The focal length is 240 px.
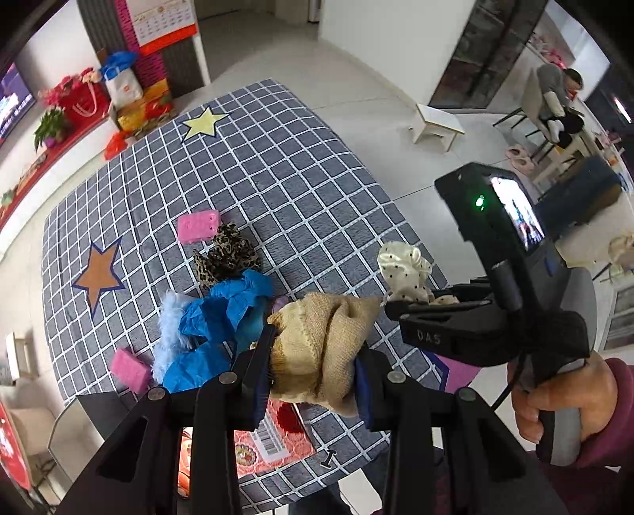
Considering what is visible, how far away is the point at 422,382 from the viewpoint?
30.6 cm

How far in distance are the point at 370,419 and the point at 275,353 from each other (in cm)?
4.6

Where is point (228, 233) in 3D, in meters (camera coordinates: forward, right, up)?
(0.341, -0.122, 0.054)

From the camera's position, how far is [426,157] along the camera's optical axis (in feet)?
4.149

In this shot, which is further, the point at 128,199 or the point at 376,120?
the point at 376,120

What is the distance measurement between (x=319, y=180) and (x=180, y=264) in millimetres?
279

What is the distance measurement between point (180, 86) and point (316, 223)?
5.318 ft

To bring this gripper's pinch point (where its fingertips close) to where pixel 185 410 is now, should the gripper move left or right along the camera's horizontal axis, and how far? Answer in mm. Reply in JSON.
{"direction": "left", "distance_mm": 42}

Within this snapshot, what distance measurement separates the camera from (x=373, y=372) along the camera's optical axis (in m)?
0.082

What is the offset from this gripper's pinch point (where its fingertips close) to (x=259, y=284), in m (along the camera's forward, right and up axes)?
(0.176, -0.066, 0.017)

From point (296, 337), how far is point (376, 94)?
204.0 centimetres

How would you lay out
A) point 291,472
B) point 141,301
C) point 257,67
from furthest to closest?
point 257,67
point 141,301
point 291,472

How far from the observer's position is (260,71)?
150.4 cm

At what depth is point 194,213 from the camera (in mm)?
351

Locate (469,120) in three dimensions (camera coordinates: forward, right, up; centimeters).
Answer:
(153.6, 142.1, 134.4)

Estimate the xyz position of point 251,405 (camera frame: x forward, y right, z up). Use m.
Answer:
(0.067, -0.019, -0.043)

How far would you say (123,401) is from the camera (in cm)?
22.5

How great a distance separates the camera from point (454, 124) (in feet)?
3.812

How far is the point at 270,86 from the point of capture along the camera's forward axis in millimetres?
575

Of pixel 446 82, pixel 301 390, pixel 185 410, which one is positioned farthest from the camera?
pixel 446 82

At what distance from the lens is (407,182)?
1161 millimetres

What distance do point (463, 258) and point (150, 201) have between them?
1.267 meters

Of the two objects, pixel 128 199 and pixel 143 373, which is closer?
pixel 143 373

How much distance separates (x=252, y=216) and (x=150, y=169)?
262 millimetres

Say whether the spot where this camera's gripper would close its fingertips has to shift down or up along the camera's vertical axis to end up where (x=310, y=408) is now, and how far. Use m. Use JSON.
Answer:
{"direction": "down", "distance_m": 0.142}

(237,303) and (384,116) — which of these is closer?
(237,303)

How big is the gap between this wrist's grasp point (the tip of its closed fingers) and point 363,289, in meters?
0.235
